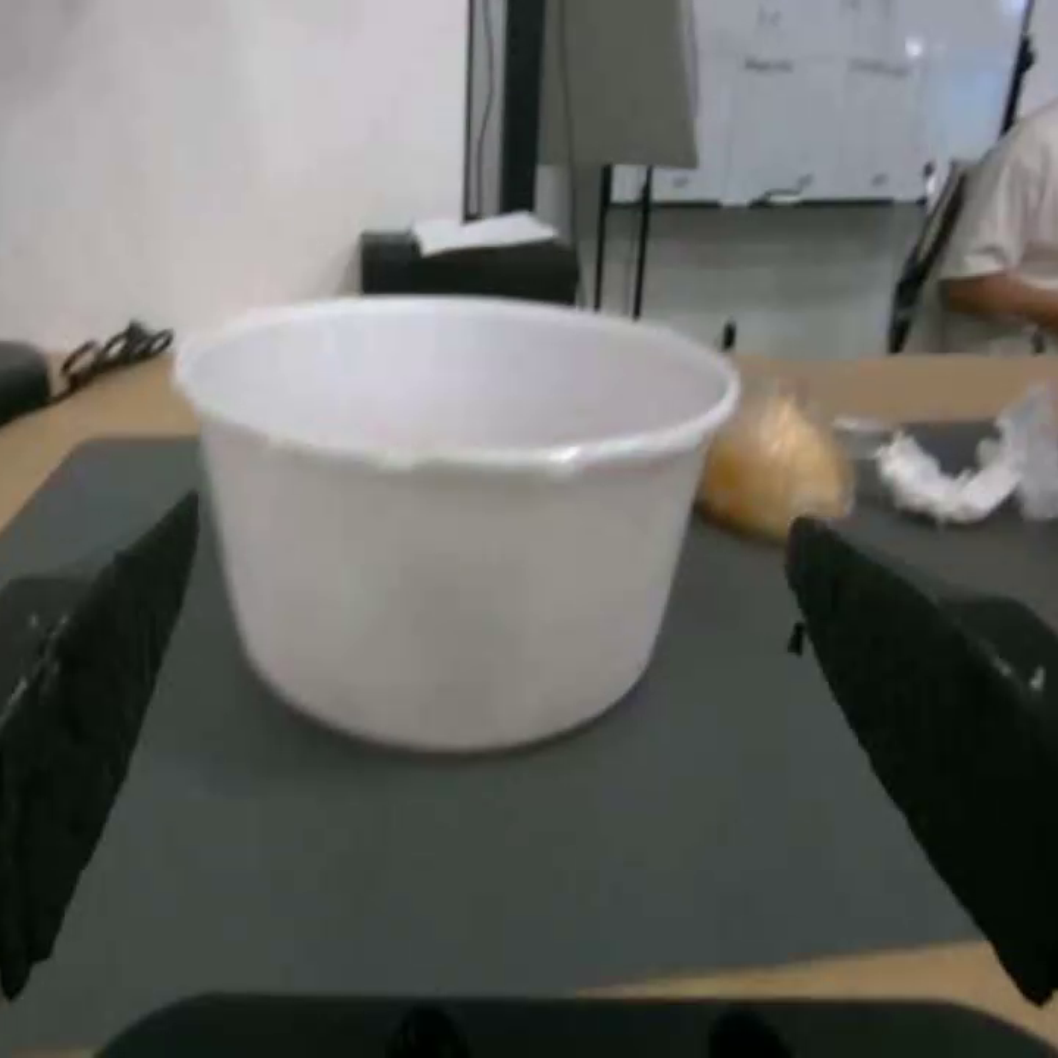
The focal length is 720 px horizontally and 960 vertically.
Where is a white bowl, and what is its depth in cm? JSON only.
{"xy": [451, 482], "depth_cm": 20.7}
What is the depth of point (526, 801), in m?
0.241
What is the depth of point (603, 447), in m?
0.212
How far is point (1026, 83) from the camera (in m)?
2.718
